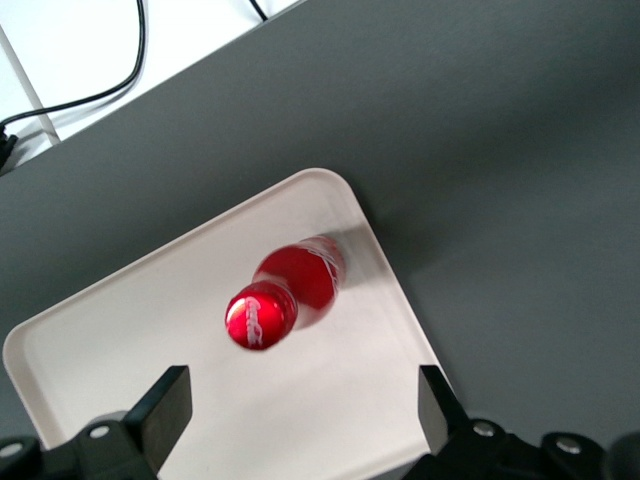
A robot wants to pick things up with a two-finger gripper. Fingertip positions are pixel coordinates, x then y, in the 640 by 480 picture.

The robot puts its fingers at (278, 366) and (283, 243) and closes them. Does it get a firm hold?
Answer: Yes

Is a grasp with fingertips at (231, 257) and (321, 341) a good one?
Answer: Yes

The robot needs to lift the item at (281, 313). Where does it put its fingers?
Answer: [[236, 268], [306, 341]]

